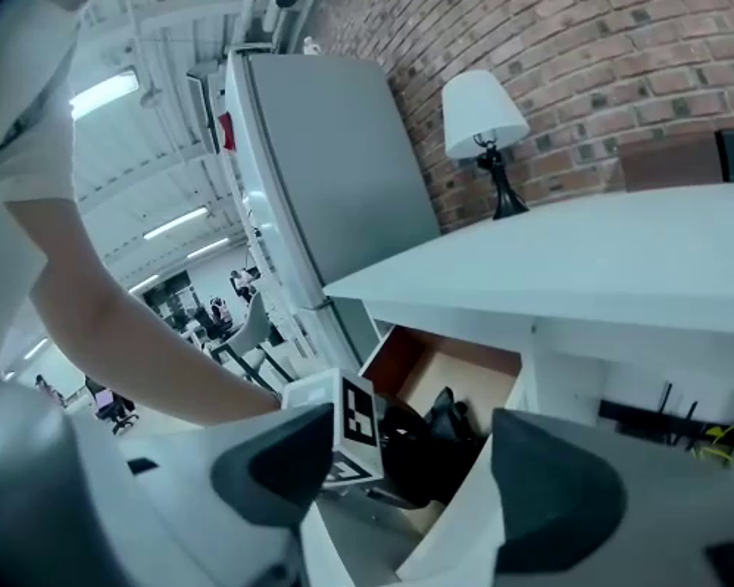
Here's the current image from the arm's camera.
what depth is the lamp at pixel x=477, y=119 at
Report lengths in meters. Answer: 0.368
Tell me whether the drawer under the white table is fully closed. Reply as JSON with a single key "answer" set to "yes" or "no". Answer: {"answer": "no"}
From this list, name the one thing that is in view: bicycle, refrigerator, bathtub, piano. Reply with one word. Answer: Refrigerator
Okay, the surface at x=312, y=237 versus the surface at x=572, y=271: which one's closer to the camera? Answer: surface at x=572, y=271
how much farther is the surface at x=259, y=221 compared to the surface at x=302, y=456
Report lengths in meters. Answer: 0.741
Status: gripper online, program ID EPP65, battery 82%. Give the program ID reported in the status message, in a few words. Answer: Program ID EPP65
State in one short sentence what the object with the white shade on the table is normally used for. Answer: It is used to light up a room or table.
